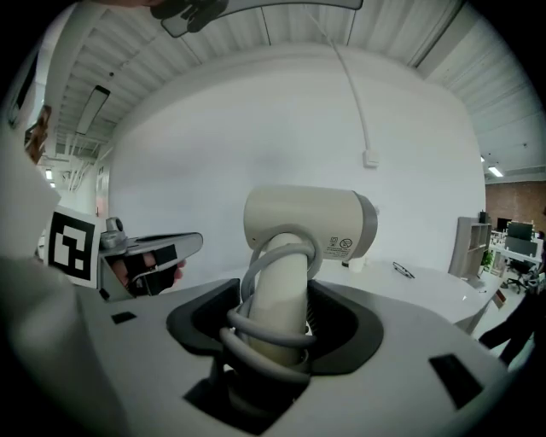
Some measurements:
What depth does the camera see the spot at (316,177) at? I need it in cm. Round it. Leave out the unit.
66

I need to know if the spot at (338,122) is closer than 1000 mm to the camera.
Yes.

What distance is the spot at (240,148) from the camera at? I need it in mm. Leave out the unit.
716

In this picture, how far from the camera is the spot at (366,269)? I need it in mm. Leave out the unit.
538

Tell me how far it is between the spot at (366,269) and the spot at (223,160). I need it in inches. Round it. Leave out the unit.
40

